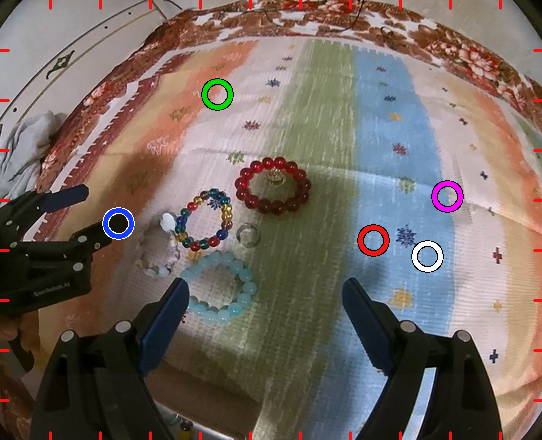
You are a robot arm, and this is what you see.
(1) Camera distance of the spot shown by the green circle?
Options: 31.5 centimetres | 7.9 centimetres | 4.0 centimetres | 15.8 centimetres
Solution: 31.5 centimetres
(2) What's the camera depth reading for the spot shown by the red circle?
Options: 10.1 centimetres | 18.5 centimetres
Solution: 18.5 centimetres
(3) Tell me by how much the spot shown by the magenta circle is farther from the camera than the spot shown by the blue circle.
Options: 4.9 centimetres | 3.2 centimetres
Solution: 4.9 centimetres
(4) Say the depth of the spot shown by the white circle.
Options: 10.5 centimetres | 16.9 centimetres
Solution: 16.9 centimetres
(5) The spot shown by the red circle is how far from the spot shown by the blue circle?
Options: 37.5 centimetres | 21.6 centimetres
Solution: 21.6 centimetres
